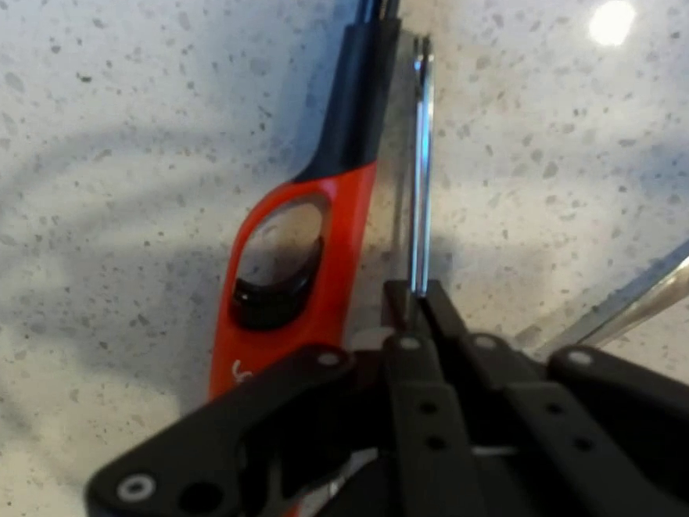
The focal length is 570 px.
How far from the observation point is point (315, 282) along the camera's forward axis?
16.3cm

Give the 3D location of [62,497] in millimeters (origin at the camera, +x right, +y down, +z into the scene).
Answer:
(-111, 94, 220)

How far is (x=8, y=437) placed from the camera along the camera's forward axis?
0.208m

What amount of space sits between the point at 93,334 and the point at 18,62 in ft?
0.294

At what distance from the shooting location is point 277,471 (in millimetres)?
106

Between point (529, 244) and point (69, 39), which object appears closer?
point (69, 39)

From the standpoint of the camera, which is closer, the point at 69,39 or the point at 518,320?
the point at 69,39

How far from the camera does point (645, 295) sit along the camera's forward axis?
0.194 meters

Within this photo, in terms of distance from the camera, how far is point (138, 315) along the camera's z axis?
190 millimetres

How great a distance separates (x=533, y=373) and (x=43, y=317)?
0.157 meters

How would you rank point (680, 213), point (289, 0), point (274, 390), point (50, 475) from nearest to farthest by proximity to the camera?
1. point (274, 390)
2. point (289, 0)
3. point (680, 213)
4. point (50, 475)

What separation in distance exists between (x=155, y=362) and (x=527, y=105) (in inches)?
5.76

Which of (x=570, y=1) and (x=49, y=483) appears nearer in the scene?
(x=570, y=1)

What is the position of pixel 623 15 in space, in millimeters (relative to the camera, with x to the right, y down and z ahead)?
(75, -66, 159)

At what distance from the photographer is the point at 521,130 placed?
17.1 centimetres

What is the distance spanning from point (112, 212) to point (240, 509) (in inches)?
4.59

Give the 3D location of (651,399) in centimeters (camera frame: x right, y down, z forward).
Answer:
(5.6, 2.6, 10.9)

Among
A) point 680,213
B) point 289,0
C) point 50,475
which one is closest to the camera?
point 289,0

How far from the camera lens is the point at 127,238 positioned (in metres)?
0.179

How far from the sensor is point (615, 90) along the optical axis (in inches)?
6.59

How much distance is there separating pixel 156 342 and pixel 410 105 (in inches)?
4.52

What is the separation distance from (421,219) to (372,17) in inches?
2.38

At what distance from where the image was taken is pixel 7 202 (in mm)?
172
